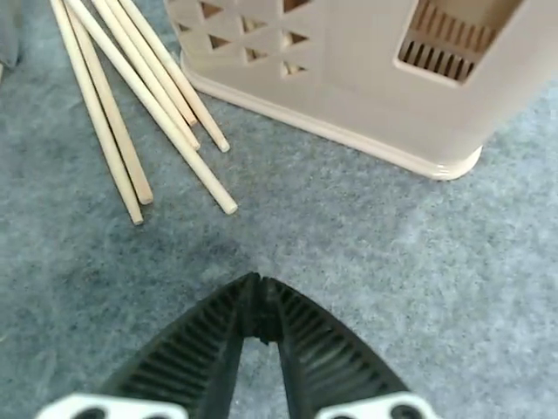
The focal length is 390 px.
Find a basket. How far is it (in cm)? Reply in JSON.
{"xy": [349, 78], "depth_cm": 13.9}
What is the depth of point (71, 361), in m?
0.143
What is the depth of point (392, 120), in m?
0.152
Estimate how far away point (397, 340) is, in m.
0.150
